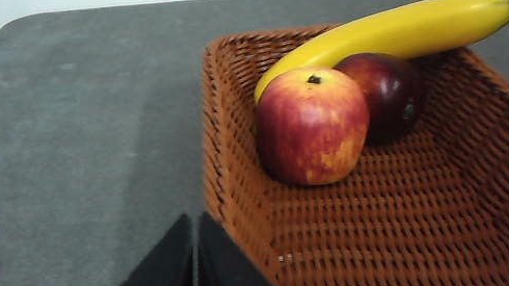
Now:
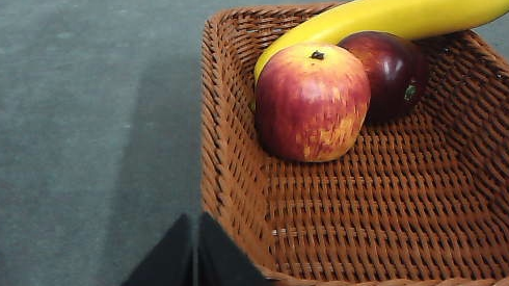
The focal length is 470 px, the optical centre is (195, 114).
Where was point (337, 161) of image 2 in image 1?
[340, 183]
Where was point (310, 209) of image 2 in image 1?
[314, 233]
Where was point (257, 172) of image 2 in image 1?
[260, 197]
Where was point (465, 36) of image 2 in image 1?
[461, 53]
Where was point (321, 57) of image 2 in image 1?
[318, 81]
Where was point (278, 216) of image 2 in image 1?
[284, 241]
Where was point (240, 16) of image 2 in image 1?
[238, 41]
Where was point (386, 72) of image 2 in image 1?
[384, 92]
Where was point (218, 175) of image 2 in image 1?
[220, 203]
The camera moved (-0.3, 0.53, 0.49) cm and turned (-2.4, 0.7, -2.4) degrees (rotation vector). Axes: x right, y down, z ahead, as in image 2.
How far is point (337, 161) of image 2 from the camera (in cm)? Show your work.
In image 1: (340, 183)
Lens distortion: small
Corrected for the turn = (340, 183) rotated by (2.4, -0.7, 2.4) degrees = (330, 169)
Shift in y = 169 - 161 = 8 px, too small to triangulate
Depth ~ 31.0 cm
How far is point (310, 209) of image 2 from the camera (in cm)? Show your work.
In image 1: (314, 233)
Lens distortion: small
Corrected for the turn = (314, 233) rotated by (2.4, -0.7, 2.4) degrees = (302, 217)
Shift in x = 302 - 310 = -8 px, too small to triangulate
Depth ~ 27.7 cm
